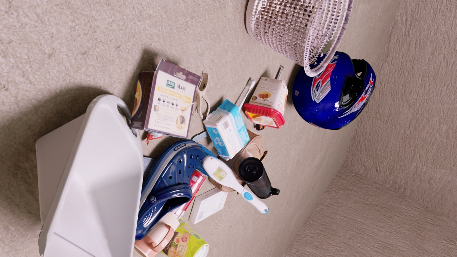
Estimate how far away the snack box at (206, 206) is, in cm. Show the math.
Edge pixels: (190, 214), (228, 193)
Actual size across the view ≈ 13.9 cm
Apparent size = √((228 − 190)² + (214 − 193)²) = 43 px
Focal length ≈ 330 px
Distance from the camera = focal length × actual size ÷ apparent size = 330 × 13.9 ÷ 43 = 106.7 cm
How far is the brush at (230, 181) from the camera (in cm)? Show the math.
Edge pixels: (202, 159), (268, 210)
Actual size across the view ≈ 22.7 cm
Apparent size = √((268 − 202)² + (210 − 159)²) = 83 px
Distance from the camera = focal length × actual size ÷ apparent size = 330 × 22.7 ÷ 83 = 90.3 cm
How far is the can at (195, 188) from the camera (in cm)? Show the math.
Edge pixels: (201, 172), (175, 215)
Actual size across the view ≈ 13.2 cm
Apparent size = √((201 − 175)² + (215 − 172)²) = 50 px
Distance from the camera = focal length × actual size ÷ apparent size = 330 × 13.2 ÷ 50 = 87.1 cm
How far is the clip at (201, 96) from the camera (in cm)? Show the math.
Edge pixels: (203, 72), (201, 119)
Actual size across the view ≈ 10.7 cm
Apparent size = √((203 − 201)² + (119 − 72)²) = 47 px
Distance from the camera = focal length × actual size ÷ apparent size = 330 × 10.7 ÷ 47 = 75.1 cm
